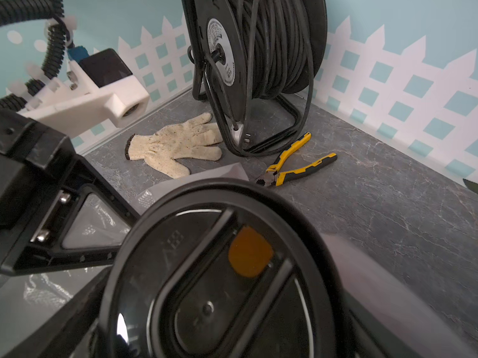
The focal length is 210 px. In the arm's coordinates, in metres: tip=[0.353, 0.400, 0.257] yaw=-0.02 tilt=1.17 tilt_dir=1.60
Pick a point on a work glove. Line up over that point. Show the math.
Work glove: at (183, 140)
Spot straight below the gripper: (235, 331)
Offset right in the picture ≈ -0.094 m
Offset up in the picture ≈ 0.317 m
Picture right, in the arm's axes = (cos(yaw), sin(yaw)) = (cos(-0.02), sin(-0.02)) = (1.000, -0.020)
Picture up, in the arm's axes = (-sin(yaw), cos(yaw)) = (0.020, 1.000)
Move = offset right · picture right + offset up · picture up = -0.094 · (1.000, -0.020) + 0.317 · (0.020, 1.000) = (-0.088, 0.319) m
Goal = tip + move = (0.353, 0.400) + (-0.088, 0.319) = (0.265, 0.719) m
Length of the move = √((-0.088)² + 0.319²) = 0.331 m
Lined up to begin with (within 0.02 m)? 0.331 ≥ 0.02, so no
